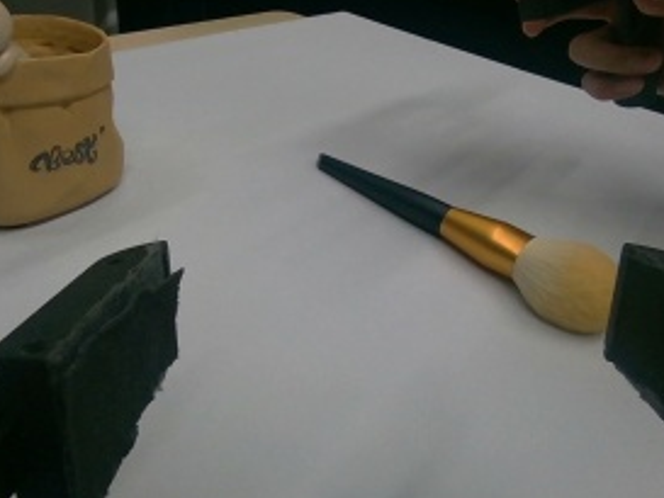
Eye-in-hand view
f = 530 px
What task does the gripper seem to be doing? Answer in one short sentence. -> It seems to be getting ready to pick up a makeup brush from the white surface.
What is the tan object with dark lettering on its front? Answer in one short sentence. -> It is a container shaped like a small sack with a folded rim.
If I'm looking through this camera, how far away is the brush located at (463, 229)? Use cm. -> 26.9
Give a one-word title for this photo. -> Brush
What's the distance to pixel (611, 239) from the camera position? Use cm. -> 31.7
